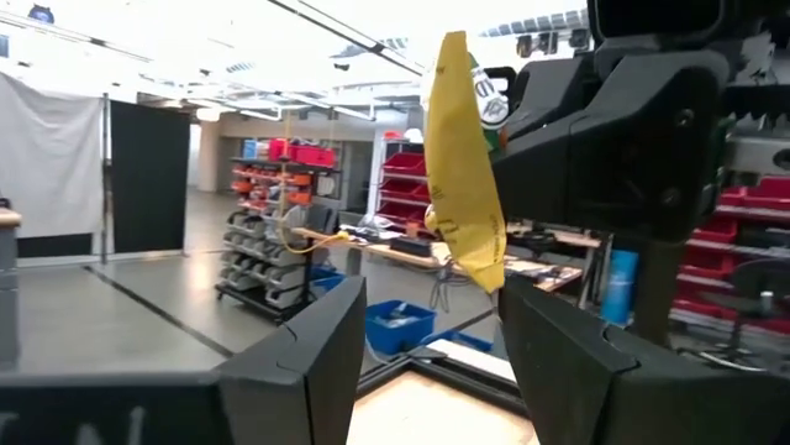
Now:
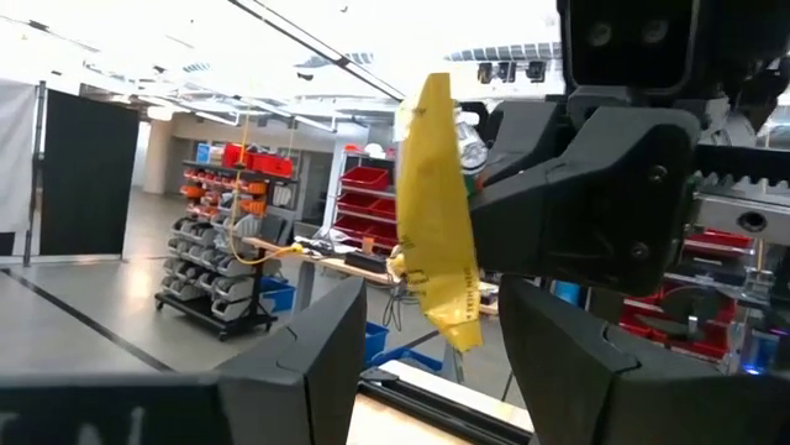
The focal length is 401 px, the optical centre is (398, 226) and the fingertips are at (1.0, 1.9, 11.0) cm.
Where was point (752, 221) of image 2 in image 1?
[788, 159]
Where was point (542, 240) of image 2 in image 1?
[568, 190]
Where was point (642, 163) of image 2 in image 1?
[668, 108]
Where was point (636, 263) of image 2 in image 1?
[667, 210]
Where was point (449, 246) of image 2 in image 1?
[475, 195]
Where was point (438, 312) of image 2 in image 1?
[468, 259]
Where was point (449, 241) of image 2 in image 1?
[475, 190]
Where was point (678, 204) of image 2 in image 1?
[708, 147]
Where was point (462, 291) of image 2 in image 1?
[490, 237]
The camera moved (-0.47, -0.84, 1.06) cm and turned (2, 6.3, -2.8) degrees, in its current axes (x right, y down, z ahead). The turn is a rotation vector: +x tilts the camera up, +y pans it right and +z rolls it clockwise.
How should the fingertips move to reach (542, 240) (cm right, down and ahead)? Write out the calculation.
Match in image 1: (568, 190)
Lens distortion: small
With the camera's turn undone = (568, 190) rotated by (-2, -6.3, 2.8) degrees = (519, 212)
Disparity in y = 212 - 240 = -28 px
Pixels from centre = 212 - 226 = -14 px
Depth = (focal length × move down - pixels from centre × move ahead) / disparity = (401 × (-0.84) - (-14) × 1.06) / (-28) = (-336.84 - (-14.84)) / (-28) = -322 / (-28) = 11.5 cm
Right of the camera = (x - centre x) × depth / focal length = (542 - 398) × 11.5 / 401 = 4.1 cm
Down from the camera = (y - centre y) × depth / focal length = (240 - 226) × 11.5 / 401 = 0.4 cm
Offset = (right, down, depth) - fingertips = (4.1, 0.4, 11.5) - (1.0, 1.9, 11.0) = (3.1, -1.5, 0.5) cm
Would the fingertips close on that exact spot? maybe
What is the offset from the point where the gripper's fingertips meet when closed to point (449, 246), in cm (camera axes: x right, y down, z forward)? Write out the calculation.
Match in image 1: (475, 195)
Lens distortion: small
With the camera's turn undone = (475, 195) rotated by (-2, -6.3, 2.8) degrees = (431, 212)
Disparity in y = 212 - 246 = -34 px
Pixels from centre = 212 - 226 = -14 px
Depth = (focal length × move down - pixels from centre × move ahead) / disparity = (401 × (-0.84) - (-14) × 1.06) / (-34) = (-336.84 - (-14.84)) / (-34) = -322 / (-34) = 9.5 cm
Right of the camera = (x - centre x) × depth / focal length = (449 - 398) × 9.5 / 401 = 1.2 cm
Down from the camera = (y - centre y) × depth / focal length = (246 - 226) × 9.5 / 401 = 0.5 cm
Offset = (right, down, depth) - fingertips = (1.2, 0.5, 9.5) - (1.0, 1.9, 11.0) = (0.2, -1.4, -1.5) cm
Would the fingertips close on that exact spot? no
